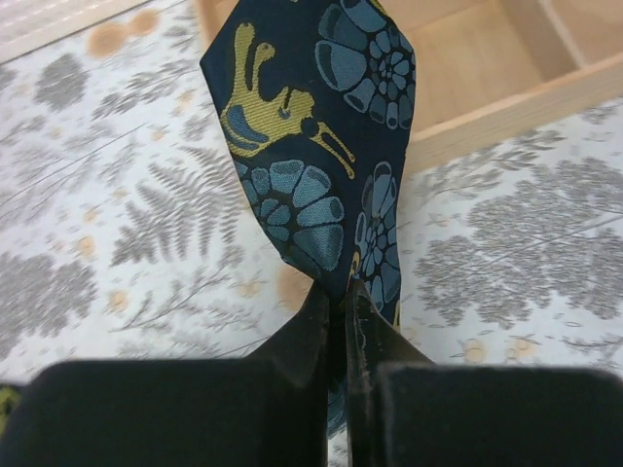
Question: The surface at 536,279 vs the surface at 276,216, which is nearer the lens? Tell me briefly.
Answer: The surface at 276,216.

Question: How far back from the lens is the surface at 432,103? Tell me briefly.
Answer: 12.0 inches from the camera.

Question: closer one? the surface at 375,125 / the surface at 601,348
Tell me briefly.
Answer: The surface at 375,125 is the nearer one.

